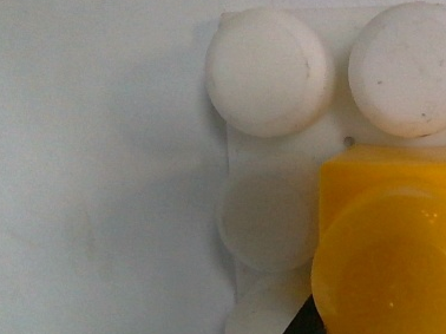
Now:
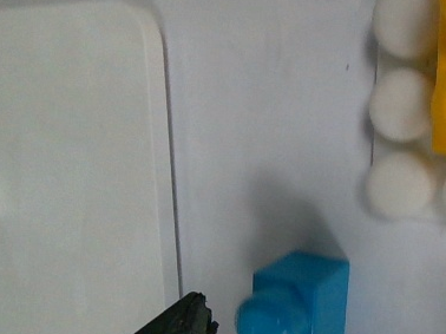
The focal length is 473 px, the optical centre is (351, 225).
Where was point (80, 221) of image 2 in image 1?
out of view
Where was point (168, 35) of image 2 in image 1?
out of view
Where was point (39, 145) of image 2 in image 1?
out of view
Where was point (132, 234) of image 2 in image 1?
out of view
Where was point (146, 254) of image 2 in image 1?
out of view
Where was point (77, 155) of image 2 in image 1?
out of view
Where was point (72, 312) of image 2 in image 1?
out of view
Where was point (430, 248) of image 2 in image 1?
out of view
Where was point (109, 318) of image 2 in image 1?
out of view
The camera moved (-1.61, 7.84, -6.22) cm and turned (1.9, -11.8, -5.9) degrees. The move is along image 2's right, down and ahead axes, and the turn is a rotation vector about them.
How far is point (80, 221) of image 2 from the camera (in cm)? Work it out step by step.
Match in image 1: out of view, so can't triangulate
Estimated depth ~ 26.7 cm
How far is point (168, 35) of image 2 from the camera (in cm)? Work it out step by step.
Match in image 1: out of view, so can't triangulate
Estimated depth ~ 23.9 cm
